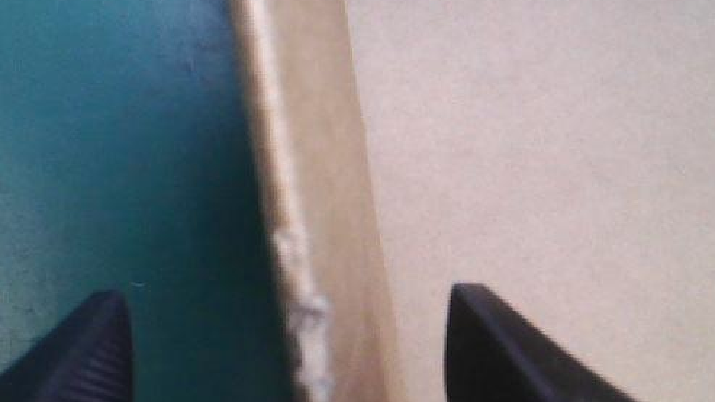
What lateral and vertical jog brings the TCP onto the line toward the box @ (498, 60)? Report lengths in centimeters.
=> Move 5.3 centimetres right and 3.0 centimetres up.
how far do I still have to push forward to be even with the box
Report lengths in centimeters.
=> 7.5 centimetres or so.
